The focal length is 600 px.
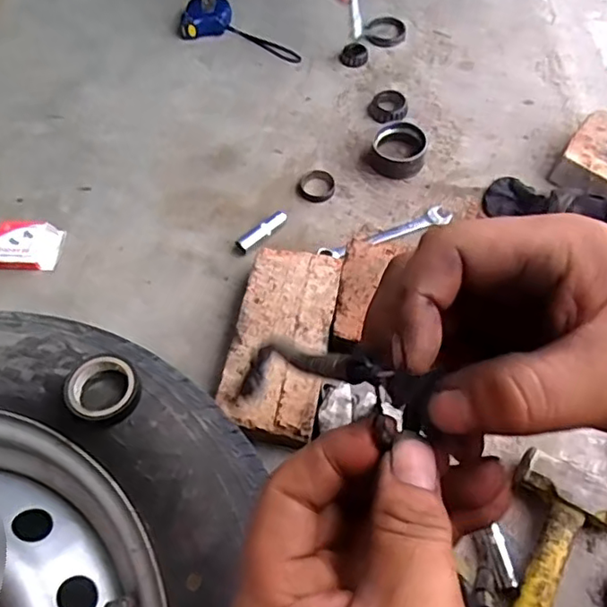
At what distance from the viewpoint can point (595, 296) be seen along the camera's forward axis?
0.191 meters

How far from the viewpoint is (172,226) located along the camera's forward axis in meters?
0.817

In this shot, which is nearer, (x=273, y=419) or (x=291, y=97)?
(x=273, y=419)

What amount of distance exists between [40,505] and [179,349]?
0.263m

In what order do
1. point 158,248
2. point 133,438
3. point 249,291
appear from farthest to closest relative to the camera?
point 158,248
point 249,291
point 133,438

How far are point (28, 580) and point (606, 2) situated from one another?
121.1 cm

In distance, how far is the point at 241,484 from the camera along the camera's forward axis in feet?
1.510

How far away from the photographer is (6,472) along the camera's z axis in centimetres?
51.9

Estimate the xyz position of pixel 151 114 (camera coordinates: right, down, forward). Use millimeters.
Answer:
(-233, -291, 899)

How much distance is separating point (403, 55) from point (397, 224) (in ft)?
1.090

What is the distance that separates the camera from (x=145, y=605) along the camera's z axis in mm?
440

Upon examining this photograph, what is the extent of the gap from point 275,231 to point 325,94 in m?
0.282

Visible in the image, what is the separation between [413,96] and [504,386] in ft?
2.680

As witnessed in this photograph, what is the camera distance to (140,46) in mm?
982

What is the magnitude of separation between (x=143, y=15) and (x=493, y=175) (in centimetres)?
66.4

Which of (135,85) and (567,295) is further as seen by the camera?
(135,85)

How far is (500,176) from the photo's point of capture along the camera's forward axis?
84.4 centimetres

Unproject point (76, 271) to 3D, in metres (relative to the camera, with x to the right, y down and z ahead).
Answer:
(-0.304, -0.043, 0.784)

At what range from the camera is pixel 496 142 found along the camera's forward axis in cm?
88.3

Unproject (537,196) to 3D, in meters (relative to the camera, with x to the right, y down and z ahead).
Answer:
(0.312, -0.143, 0.806)

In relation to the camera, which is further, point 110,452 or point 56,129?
point 56,129

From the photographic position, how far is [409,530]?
176 mm

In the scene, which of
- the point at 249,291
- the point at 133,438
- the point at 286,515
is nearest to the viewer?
the point at 286,515
